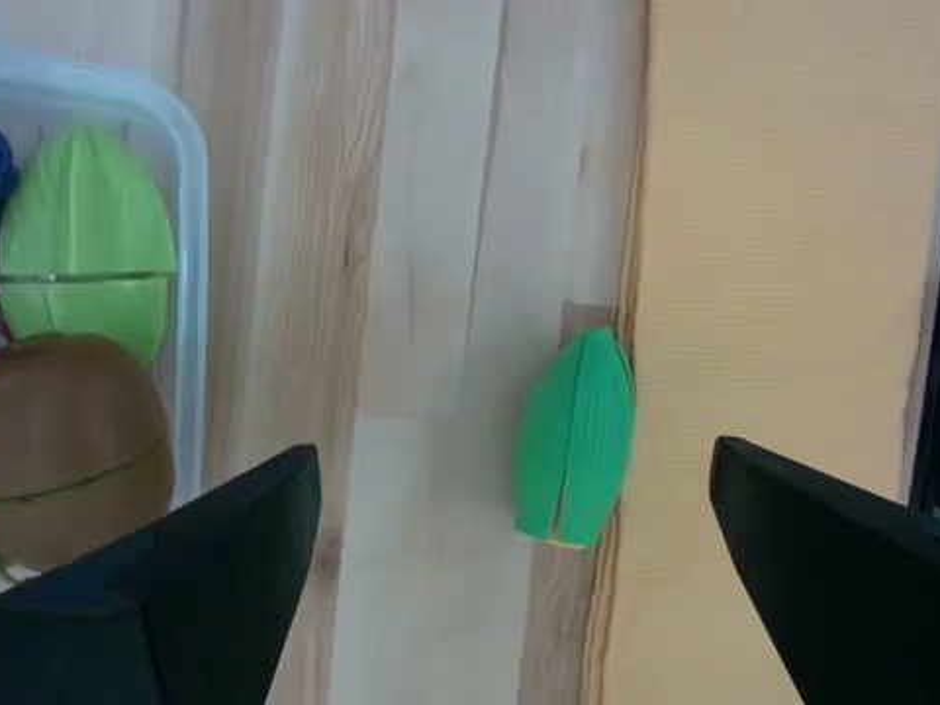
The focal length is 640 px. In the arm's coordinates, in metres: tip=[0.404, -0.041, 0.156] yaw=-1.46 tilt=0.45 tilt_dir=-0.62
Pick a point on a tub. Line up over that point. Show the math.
Tub: at (188, 218)
Spot straight below the gripper: (362, 399)
Gap right in the image ≈ -0.061 m
Gap up in the image ≈ 0.060 m
Image right, in the arm's axes = (cos(yaw), sin(yaw)) = (cos(-1.46), sin(-1.46)) = (0.111, -0.994)
Image up, in the arm's axes = (-sin(yaw), cos(yaw)) = (0.994, 0.111)
Move = gap right · image right + gap up · image up = -0.061 · (0.111, -0.994) + 0.060 · (0.994, 0.111) = (0.053, 0.067) m
New position = tip + move = (0.404, -0.041) + (0.053, 0.067) = (0.457, 0.026) m
Length of the move = √(0.053² + 0.067²) = 0.085 m
Already lined up (within 0.02 m)? 0.085 ≥ 0.02, so no
